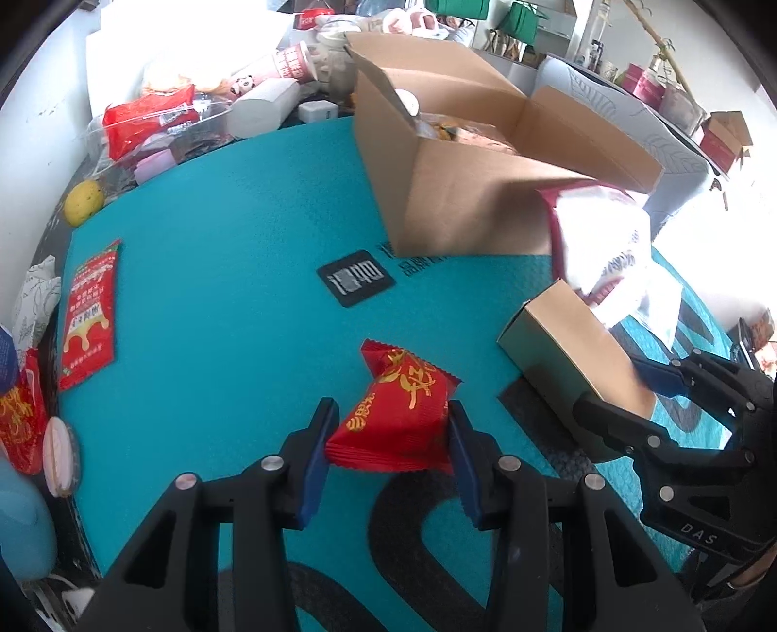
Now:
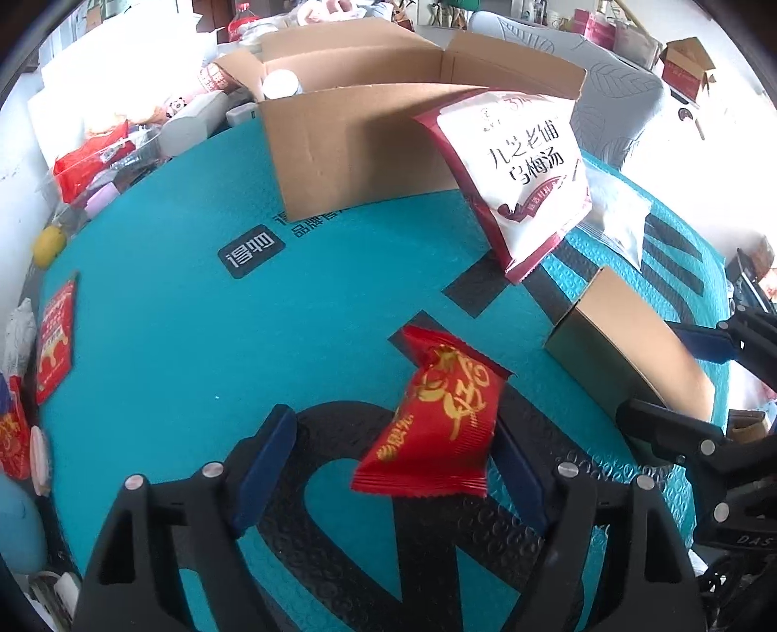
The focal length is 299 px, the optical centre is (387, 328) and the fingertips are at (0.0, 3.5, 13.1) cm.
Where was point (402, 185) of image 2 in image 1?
[501, 244]
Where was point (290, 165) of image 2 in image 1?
[424, 206]
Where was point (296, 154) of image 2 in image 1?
[434, 198]
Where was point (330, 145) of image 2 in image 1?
[465, 198]
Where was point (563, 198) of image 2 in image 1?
[623, 291]
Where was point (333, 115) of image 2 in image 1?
[480, 174]
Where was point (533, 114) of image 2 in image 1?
[626, 217]
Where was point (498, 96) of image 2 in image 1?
[605, 192]
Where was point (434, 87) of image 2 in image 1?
[562, 169]
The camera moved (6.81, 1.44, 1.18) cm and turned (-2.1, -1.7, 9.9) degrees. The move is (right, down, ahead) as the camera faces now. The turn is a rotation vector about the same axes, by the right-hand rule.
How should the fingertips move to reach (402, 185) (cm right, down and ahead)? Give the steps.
Same point in image 1: (501, 244)
Lens distortion: too large to triangulate
Estimated depth: about 18.8 cm
Right of the camera: about 1.0 cm
Down from the camera: about -9.8 cm
From the fingertips = (right, down, depth) - fingertips = (1.0, -9.8, 18.8) - (0.0, 3.5, 13.1) = (1.0, -13.3, 5.7) cm
Between the fingers? no
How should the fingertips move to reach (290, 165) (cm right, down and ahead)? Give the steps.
Same point in image 1: (424, 206)
Lens distortion: too large to triangulate
Estimated depth: about 14.7 cm
Right of the camera: about -5.6 cm
Down from the camera: about -9.4 cm
From the fingertips = (right, down, depth) - fingertips = (-5.6, -9.4, 14.7) - (0.0, 3.5, 13.1) = (-5.6, -12.9, 1.6) cm
Between the fingers? no
